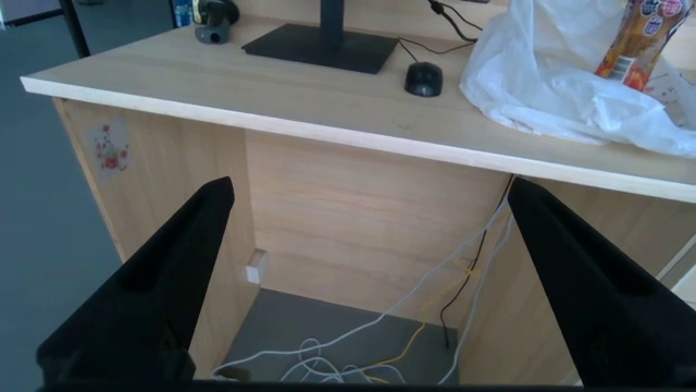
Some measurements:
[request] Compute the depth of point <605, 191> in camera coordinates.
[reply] roughly 0.570 meters
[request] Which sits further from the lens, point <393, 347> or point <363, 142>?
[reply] point <393, 347>
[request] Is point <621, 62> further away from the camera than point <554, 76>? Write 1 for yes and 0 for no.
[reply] 1
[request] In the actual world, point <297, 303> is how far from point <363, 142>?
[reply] roughly 1.054 meters
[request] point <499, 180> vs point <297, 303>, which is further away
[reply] point <297, 303>
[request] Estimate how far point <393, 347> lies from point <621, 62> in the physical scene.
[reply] roughly 1.025 meters
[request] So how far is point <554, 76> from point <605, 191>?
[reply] roughly 0.281 meters
